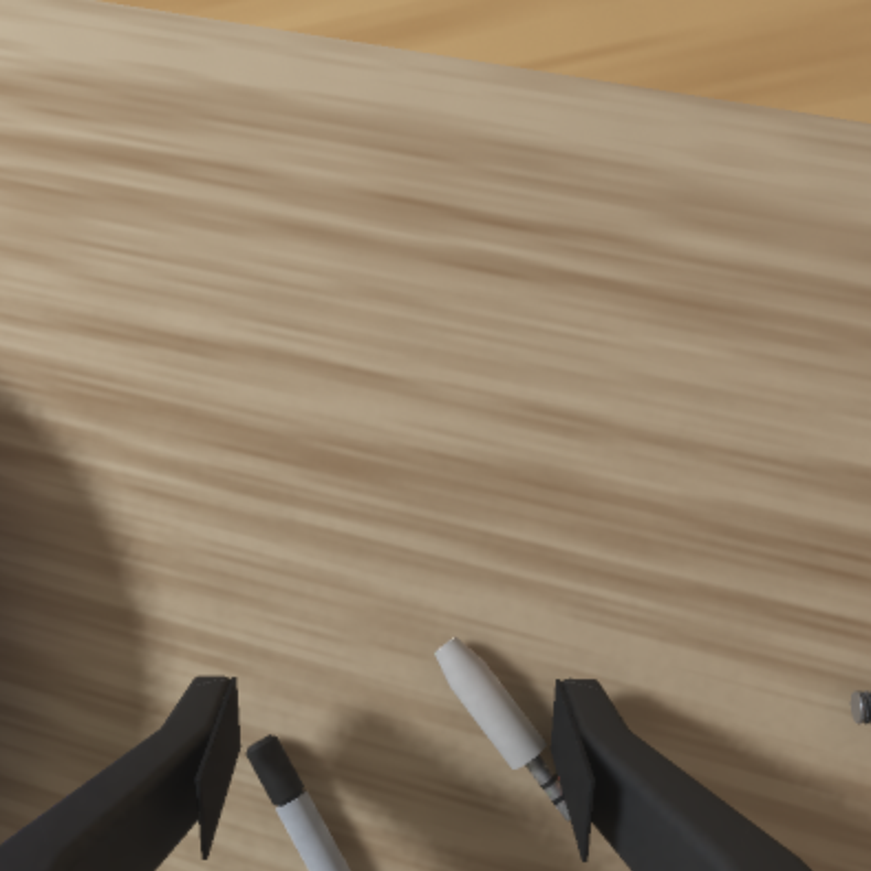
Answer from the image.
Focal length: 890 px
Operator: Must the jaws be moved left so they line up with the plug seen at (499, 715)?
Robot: no
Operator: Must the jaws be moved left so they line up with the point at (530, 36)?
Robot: no
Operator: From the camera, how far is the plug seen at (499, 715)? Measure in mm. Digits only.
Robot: 165
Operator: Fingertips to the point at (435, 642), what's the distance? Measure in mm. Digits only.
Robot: 17
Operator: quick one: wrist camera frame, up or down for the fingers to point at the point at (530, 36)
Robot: up
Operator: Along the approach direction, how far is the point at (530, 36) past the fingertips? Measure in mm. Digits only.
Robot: 49
